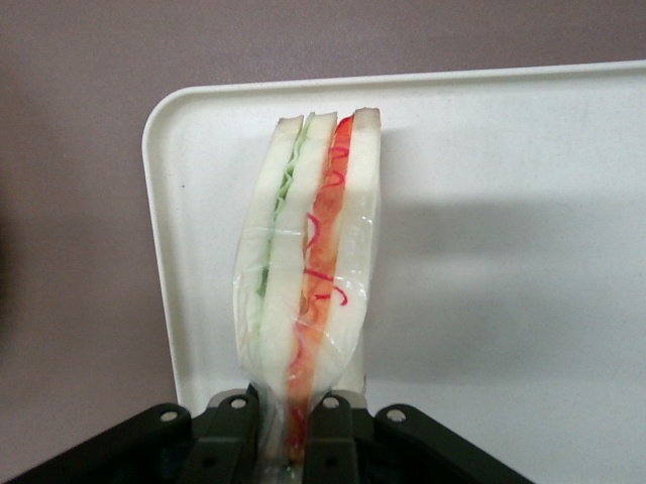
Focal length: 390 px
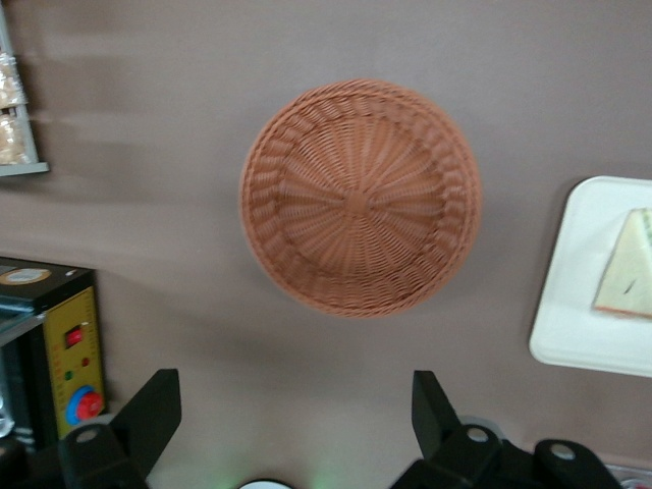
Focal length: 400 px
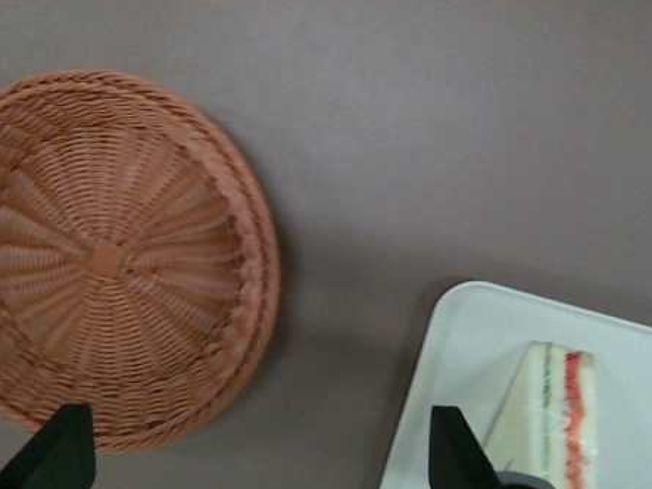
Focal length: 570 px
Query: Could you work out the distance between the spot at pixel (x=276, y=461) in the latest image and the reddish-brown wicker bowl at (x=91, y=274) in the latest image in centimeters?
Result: 22.1
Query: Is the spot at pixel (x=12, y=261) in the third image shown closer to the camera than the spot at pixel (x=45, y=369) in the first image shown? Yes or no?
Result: no
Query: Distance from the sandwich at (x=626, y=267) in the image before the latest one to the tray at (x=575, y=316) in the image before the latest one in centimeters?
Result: 9.0
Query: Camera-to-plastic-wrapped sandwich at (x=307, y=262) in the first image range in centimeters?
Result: 13.4
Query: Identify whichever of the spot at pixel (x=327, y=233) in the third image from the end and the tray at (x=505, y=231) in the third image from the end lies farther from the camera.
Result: tray at (x=505, y=231) in the third image from the end
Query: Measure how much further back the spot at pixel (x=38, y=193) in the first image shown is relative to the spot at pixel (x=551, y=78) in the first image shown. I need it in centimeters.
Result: 5.3
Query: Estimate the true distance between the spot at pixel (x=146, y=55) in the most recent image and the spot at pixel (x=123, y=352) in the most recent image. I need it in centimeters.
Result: 24.5
